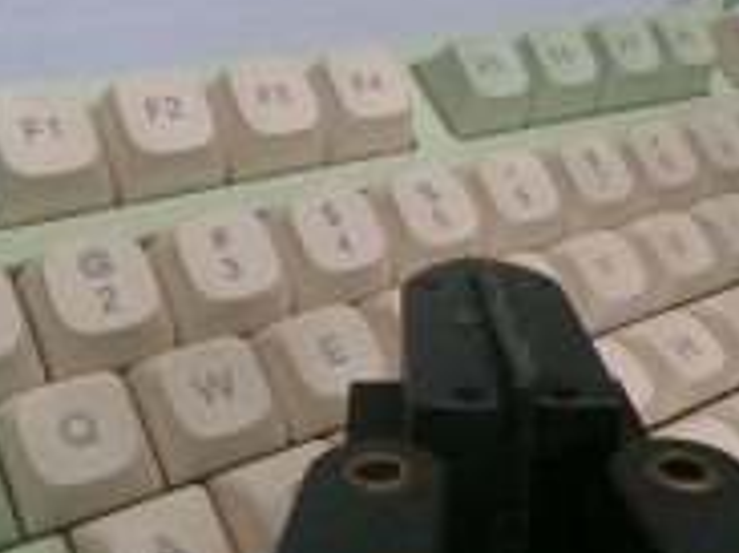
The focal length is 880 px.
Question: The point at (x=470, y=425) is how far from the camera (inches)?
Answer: Estimated at 3.1 inches.

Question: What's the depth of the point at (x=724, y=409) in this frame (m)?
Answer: About 0.147 meters from the camera.

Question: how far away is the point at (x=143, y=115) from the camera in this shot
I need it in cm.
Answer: It's roughly 13.7 centimeters from the lens.

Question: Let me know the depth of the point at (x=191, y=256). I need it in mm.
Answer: 127 millimeters or so.

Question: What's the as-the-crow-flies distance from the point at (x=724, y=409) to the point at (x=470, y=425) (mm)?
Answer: 86 millimeters

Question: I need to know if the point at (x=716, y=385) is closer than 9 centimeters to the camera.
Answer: no

